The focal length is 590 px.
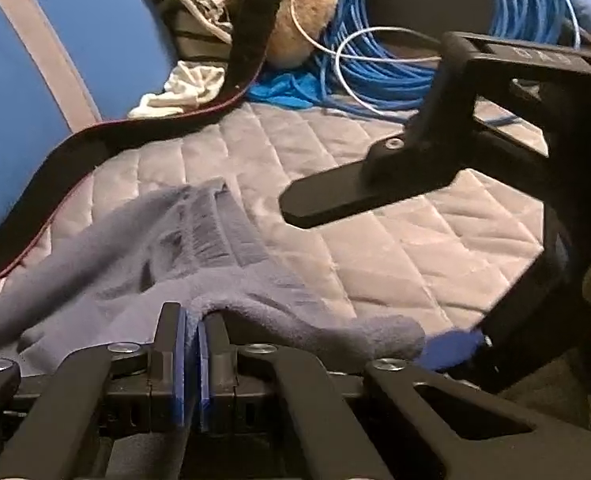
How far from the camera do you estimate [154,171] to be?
51.3 centimetres

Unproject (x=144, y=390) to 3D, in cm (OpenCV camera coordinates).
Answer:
(-2.3, 2.4, 9.1)

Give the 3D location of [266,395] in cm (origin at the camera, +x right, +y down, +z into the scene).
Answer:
(-0.4, 2.4, 9.2)

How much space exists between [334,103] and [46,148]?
313 mm

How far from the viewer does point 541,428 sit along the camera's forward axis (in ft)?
0.246

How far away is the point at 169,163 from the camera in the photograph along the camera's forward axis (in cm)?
51.8

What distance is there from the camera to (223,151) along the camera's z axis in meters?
0.513

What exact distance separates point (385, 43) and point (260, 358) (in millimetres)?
659

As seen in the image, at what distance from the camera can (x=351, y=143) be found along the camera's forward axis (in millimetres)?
465

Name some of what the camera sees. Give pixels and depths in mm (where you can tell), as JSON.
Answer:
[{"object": "grey quilted bed cover", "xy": [380, 256]}, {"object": "black strap", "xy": [80, 151], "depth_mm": 565}]

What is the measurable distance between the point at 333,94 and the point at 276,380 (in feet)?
1.854

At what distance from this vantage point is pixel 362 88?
613mm

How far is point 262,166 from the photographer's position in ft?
1.514

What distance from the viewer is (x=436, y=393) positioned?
0.087 metres
